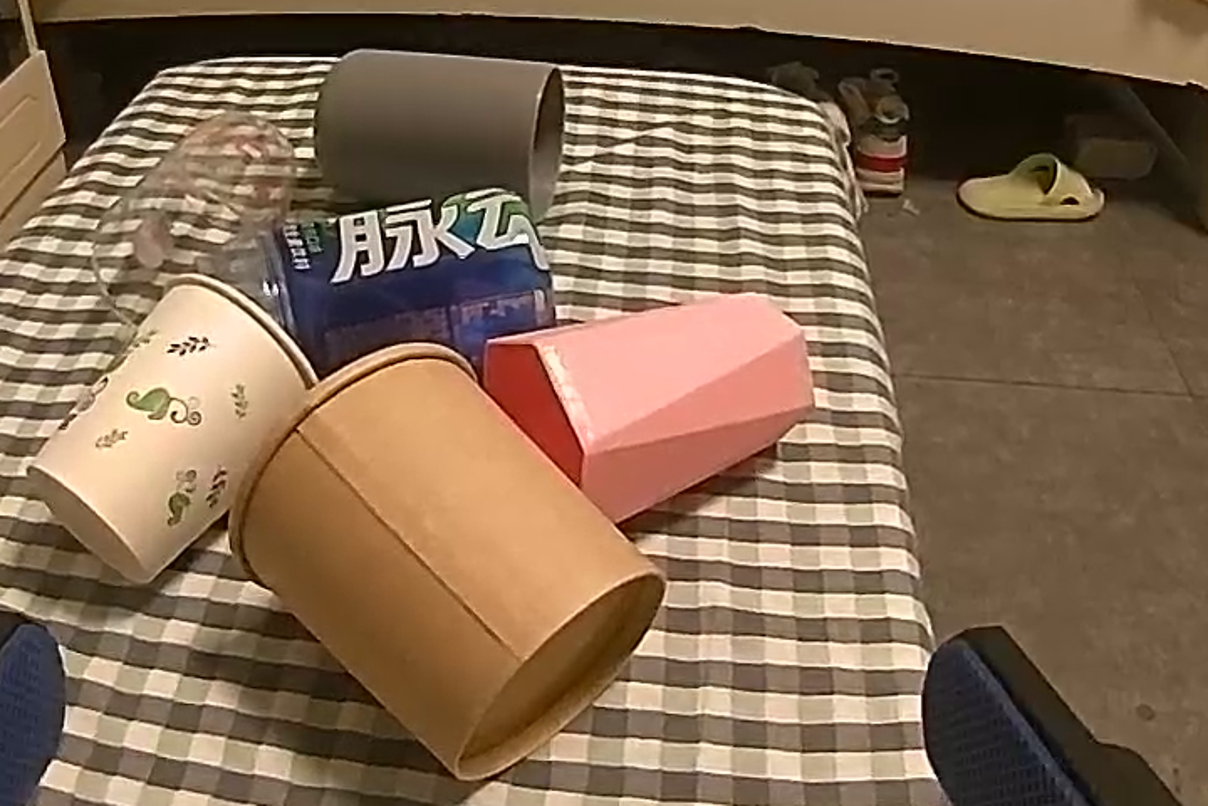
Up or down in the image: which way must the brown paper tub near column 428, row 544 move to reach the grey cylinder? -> up
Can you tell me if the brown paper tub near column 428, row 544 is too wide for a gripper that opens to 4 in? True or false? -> false
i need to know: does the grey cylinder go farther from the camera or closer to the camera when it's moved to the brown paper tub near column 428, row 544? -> closer
